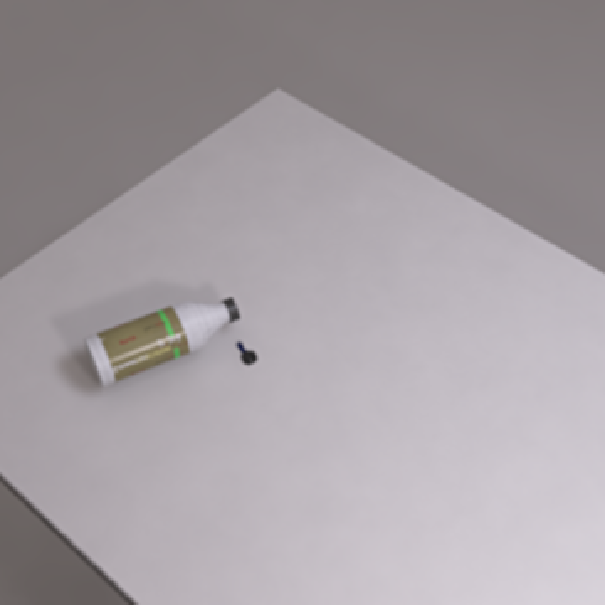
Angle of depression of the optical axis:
50 degrees
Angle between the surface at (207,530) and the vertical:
90 degrees
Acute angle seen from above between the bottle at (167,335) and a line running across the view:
27 degrees
